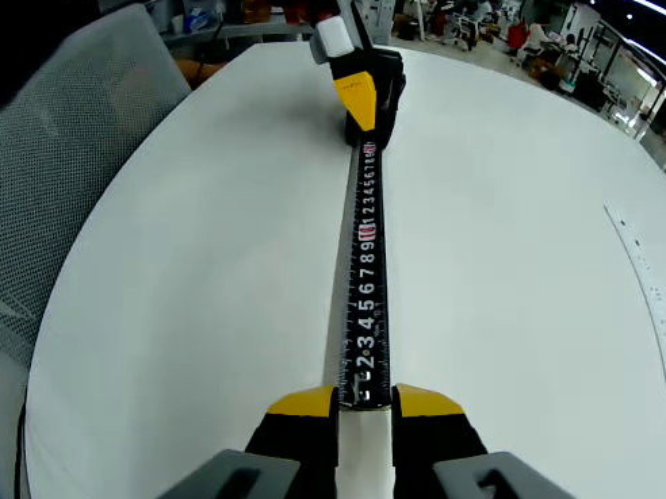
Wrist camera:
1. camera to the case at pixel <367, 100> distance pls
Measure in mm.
Approximately 205 mm.
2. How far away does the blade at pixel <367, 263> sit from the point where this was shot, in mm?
Approximately 165 mm.
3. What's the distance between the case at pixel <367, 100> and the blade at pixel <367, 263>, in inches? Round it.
Approximately 5 in.
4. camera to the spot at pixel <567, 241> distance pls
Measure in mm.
Approximately 200 mm.
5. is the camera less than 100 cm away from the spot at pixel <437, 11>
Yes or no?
No.
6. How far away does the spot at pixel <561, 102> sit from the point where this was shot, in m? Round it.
Approximately 0.46 m.
